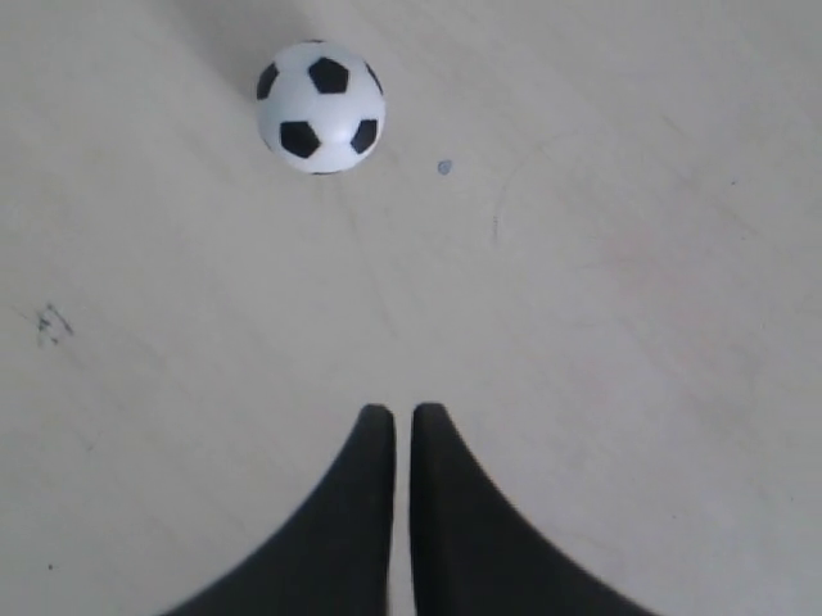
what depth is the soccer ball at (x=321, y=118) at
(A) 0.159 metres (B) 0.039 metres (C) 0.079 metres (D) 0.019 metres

A

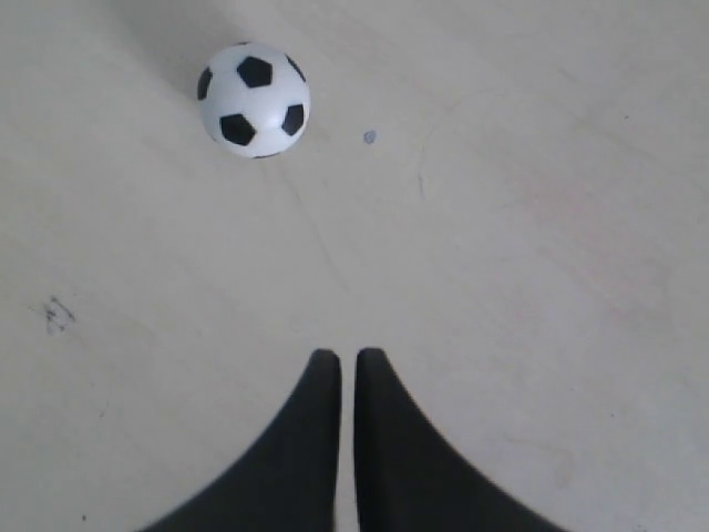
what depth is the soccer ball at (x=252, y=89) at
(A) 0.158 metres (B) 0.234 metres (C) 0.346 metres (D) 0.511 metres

A

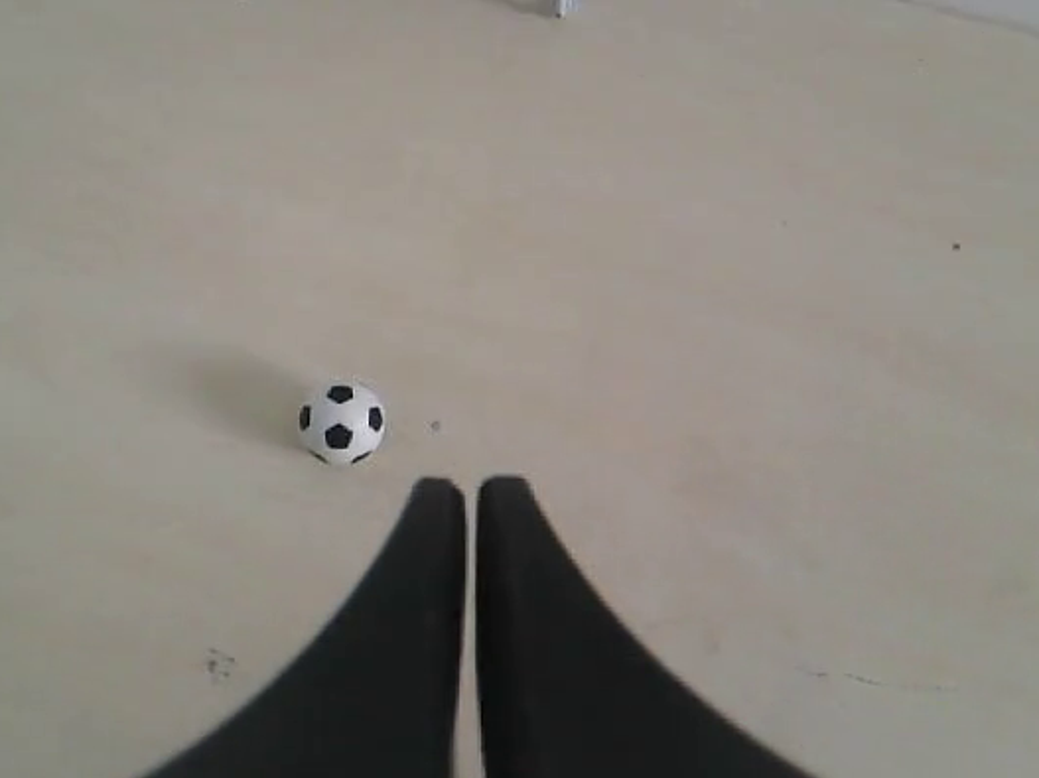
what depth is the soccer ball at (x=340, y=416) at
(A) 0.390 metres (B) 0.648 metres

A

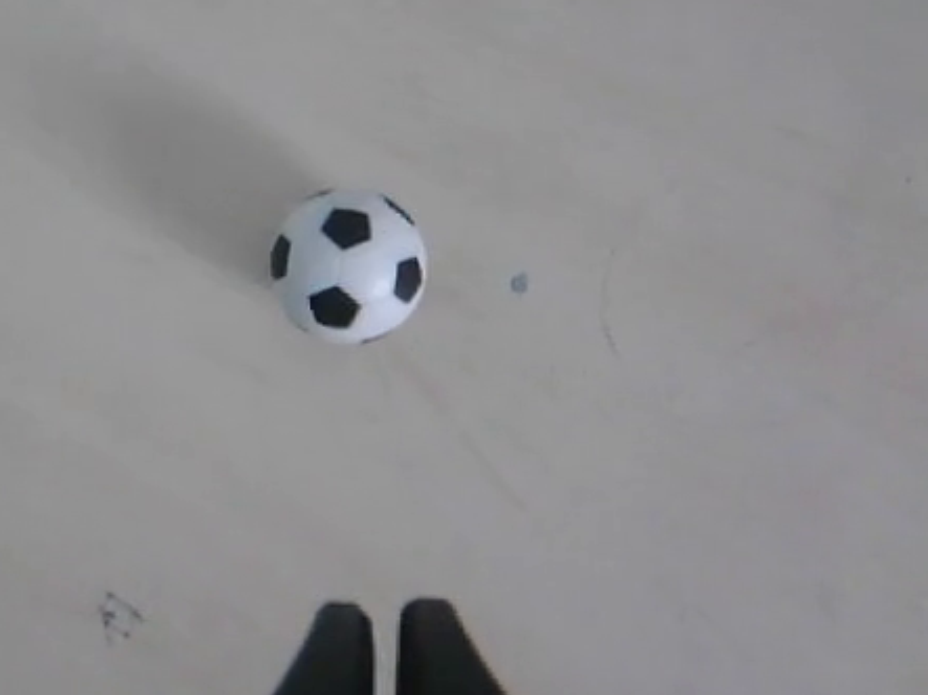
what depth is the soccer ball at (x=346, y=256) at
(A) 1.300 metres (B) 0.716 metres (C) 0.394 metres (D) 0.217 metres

D

